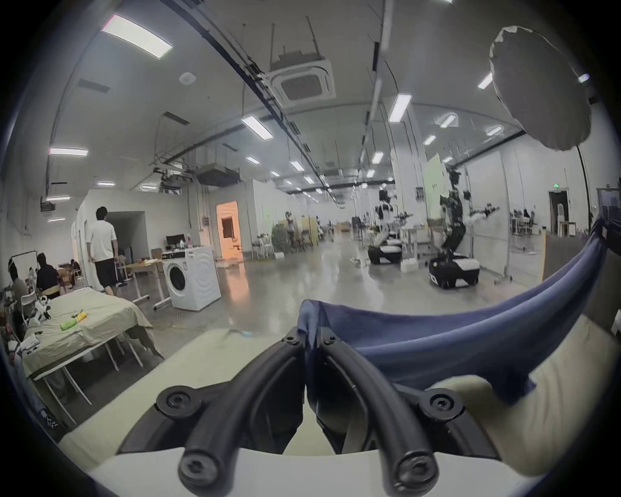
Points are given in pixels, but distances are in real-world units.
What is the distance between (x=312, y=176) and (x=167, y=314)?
7.554 metres

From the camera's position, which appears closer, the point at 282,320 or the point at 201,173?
the point at 282,320

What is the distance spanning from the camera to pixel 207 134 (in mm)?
5539

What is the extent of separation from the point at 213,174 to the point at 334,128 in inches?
203.98

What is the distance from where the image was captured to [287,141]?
265.25 inches

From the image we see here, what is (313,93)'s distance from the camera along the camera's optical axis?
8.029 feet

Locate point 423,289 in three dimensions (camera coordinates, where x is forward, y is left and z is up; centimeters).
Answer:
(207.4, -146.8, -52.7)

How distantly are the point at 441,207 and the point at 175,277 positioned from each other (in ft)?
12.901

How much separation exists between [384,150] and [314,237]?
182.78 inches

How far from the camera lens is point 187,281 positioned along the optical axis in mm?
2018

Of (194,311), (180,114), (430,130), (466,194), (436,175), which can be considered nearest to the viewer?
(466,194)

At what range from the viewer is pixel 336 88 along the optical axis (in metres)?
4.306

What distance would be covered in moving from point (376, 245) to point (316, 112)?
5462 mm

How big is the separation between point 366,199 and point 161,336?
780.4 centimetres

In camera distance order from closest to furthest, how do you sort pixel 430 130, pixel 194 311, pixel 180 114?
pixel 194 311
pixel 180 114
pixel 430 130

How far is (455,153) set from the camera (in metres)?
6.104

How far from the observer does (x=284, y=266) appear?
467.3 cm

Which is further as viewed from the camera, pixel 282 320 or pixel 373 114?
pixel 373 114

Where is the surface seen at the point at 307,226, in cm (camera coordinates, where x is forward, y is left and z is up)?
(738.1, 11.6, 90.4)

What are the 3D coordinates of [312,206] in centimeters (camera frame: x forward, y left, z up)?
(788.4, -8.7, 188.4)

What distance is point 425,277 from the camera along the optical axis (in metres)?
2.463

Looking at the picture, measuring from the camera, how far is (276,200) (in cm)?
778.6

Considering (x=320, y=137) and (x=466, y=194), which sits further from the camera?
(x=320, y=137)
